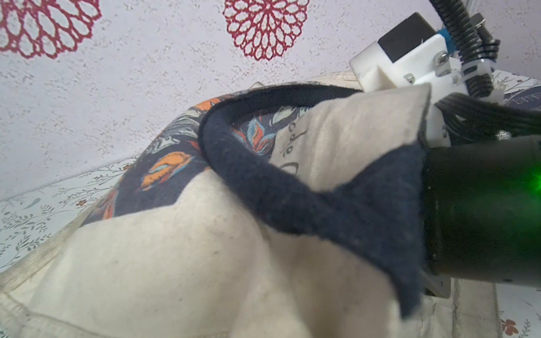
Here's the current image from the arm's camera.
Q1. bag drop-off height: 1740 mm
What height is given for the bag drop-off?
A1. 1740 mm

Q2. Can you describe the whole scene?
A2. A cream fabric bag with a looped navy handle and a dark printed panel with orange patterns lies on a white floral surface. Black and white robot parts with ribbed black cables come in from the right, with a green glow at the edge. Behind it all is a pale surface decorated with red lace-like circles.

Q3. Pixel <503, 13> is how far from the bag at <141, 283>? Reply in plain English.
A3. The direct distance between the bag at <141, 283> and pixel <503, 13> works out to 84.5 centimeters.

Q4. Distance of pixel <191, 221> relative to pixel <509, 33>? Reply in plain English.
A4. The direct distance between pixel <509, 33> and pixel <191, 221> works out to 81.1 centimeters.

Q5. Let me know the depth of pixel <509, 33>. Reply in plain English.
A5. Pixel <509, 33> sits 63.6 centimeters from the camera.

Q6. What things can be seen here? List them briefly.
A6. A cream cloth bag with a dark strap, a black and white robot gripper with cables, a floral-patterned cloth, and a pale wall with red lacy circles.

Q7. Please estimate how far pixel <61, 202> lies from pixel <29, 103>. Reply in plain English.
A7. The vector from pixel <61, 202> to pixel <29, 103> has a length of 16.0 centimeters.

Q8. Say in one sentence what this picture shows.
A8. A robot gripper is up against a cream fabric bag with a dark handle and a colourful printed panel.

